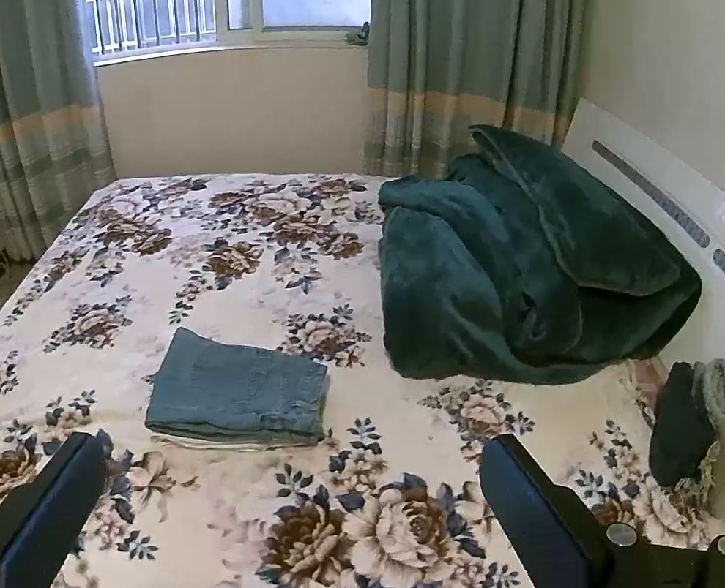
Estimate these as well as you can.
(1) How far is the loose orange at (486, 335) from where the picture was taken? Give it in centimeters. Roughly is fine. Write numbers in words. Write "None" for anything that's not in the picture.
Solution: None
